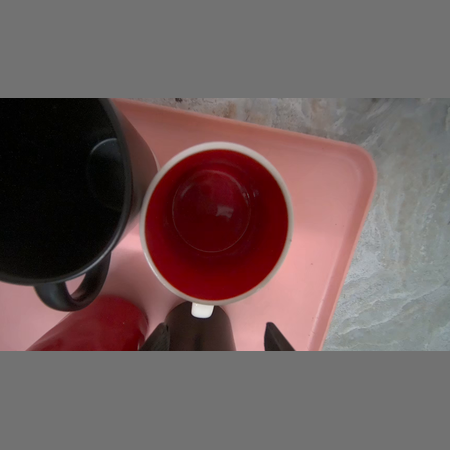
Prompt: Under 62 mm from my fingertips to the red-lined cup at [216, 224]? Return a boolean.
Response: False

